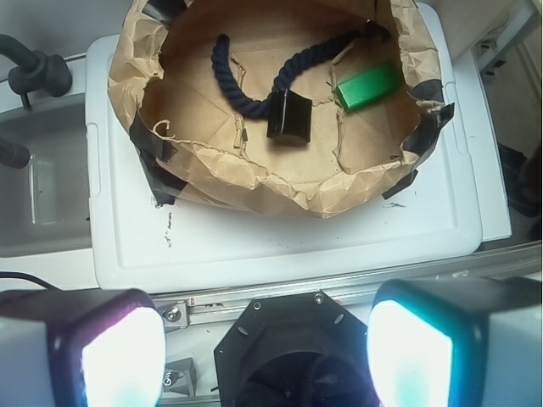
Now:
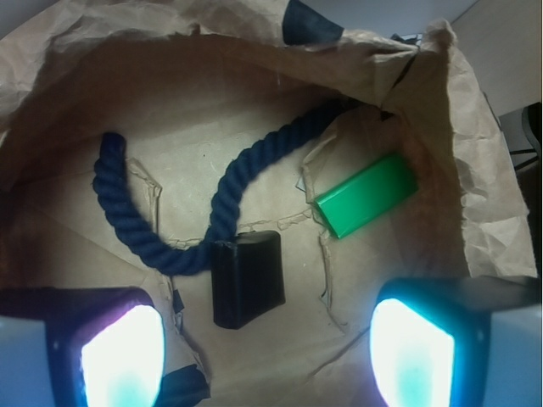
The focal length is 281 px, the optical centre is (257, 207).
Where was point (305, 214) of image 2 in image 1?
[329, 98]
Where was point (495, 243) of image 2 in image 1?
[416, 62]
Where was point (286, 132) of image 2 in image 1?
[323, 46]
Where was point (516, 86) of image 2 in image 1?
[472, 26]
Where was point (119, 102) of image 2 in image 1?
[231, 18]
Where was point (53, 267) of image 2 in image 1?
[176, 105]
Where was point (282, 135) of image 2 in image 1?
[320, 47]
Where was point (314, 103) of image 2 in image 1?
[343, 33]
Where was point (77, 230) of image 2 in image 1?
[194, 87]
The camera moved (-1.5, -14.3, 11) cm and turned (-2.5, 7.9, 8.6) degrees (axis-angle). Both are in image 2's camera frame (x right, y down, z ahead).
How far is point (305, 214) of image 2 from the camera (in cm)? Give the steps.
Match in image 1: (329, 98)
Lens distortion: small
With the camera's turn undone = (329, 98) rotated by (2.5, -7.9, -8.6) degrees = (272, 79)
Disparity in y = 79 - 214 = -135 px
Pixels from centre = 79 - 207 = -128 px
Depth = (focal length × move down - pixels from centre × move ahead) / disparity = (281 × (-14.3) - (-128) × 11) / (-135) = (-4018.3 - (-1408)) / (-135) = -2610.3 / (-135) = 19.3 cm
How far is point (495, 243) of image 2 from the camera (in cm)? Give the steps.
Match in image 1: (416, 62)
Lens distortion: too large to triangulate
Estimated depth ≈ 9.5 cm
